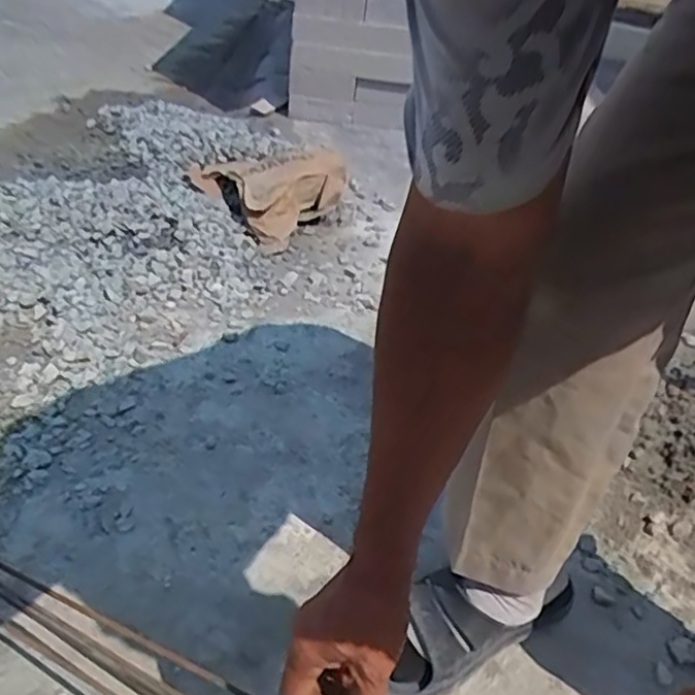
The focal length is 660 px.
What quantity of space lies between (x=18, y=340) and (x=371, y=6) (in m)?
1.30

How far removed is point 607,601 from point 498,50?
77.2 centimetres

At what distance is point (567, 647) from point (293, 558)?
35.1 centimetres

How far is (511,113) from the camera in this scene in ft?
1.03

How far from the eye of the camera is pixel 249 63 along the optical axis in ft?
8.32

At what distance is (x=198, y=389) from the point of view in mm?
1057

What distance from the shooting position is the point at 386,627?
1.543ft

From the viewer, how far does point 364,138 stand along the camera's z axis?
6.209 ft

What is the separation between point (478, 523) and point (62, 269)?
955mm

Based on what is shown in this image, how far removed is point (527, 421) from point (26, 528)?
25.82 inches

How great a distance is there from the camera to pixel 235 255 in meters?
1.33

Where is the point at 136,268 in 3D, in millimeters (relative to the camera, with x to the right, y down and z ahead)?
(-404, -151, 1261)

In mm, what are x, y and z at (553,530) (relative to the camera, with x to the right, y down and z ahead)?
(207, 184, 663)

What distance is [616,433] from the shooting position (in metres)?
0.61

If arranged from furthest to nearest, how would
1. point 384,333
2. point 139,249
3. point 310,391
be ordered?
point 139,249 → point 310,391 → point 384,333

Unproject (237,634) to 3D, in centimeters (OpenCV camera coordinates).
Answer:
(-12.7, 33.2, 76.0)

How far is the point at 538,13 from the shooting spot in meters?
0.29

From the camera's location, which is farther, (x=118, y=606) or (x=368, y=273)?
(x=368, y=273)

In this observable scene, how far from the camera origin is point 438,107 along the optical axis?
331 mm

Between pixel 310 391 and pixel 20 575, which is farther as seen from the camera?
pixel 310 391

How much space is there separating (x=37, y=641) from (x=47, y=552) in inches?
4.51

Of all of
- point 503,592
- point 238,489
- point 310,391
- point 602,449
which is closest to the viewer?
point 602,449

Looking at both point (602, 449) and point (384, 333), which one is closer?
point (384, 333)
